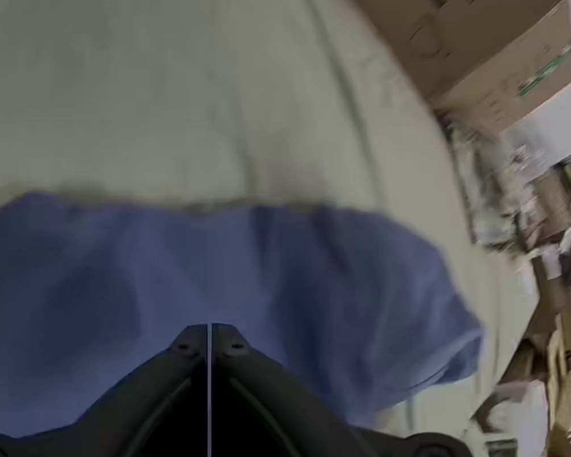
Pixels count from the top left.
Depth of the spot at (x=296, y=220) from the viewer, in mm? About 253 mm.
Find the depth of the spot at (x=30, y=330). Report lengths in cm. About 12.0 cm.
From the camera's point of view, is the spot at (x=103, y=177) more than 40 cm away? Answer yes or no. No.
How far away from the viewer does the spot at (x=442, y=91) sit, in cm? About 70.9 cm.
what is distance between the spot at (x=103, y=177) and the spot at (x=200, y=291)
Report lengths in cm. About 9.4 cm.
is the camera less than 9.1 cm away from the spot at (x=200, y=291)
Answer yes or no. No.
